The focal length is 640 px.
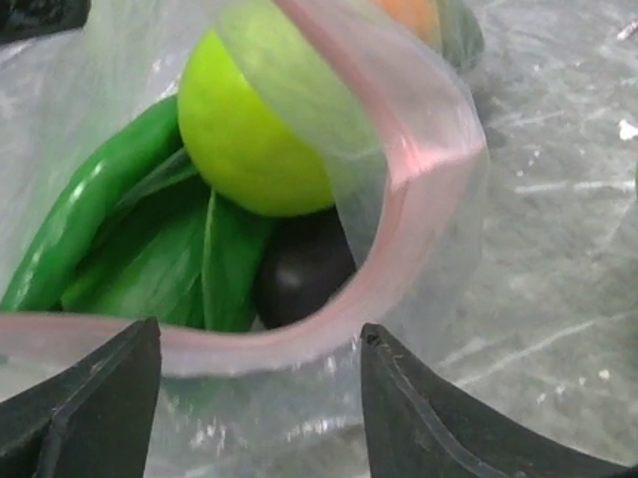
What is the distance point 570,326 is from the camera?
302 mm

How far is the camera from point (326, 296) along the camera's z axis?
0.762ft

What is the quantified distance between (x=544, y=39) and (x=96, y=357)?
34.9 cm

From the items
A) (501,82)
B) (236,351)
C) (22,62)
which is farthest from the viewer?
(22,62)

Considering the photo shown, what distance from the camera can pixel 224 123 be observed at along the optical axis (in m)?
0.197

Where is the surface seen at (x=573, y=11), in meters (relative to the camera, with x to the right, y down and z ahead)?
(0.151, -0.136, 0.394)

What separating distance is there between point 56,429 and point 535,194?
0.977 ft

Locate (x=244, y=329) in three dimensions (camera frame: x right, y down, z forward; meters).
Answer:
(-0.027, 0.033, 0.234)

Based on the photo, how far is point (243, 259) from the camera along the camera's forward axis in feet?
0.771

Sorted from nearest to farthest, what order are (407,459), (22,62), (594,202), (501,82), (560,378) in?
(407,459)
(560,378)
(594,202)
(501,82)
(22,62)

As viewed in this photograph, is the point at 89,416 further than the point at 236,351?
No

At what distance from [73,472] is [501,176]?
11.70 inches

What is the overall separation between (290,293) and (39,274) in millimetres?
86

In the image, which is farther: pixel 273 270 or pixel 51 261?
pixel 273 270

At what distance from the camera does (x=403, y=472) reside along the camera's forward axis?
9.4cm

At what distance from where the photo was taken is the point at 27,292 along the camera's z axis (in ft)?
0.664

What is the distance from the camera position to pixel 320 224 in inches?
9.55

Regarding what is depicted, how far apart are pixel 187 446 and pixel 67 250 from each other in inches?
5.13

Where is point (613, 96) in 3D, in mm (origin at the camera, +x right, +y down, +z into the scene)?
(160, -77, 360)

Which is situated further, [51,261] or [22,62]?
[22,62]

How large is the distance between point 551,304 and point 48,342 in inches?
9.02

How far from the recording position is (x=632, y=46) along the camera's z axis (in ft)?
1.229

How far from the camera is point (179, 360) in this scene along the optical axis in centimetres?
18.7
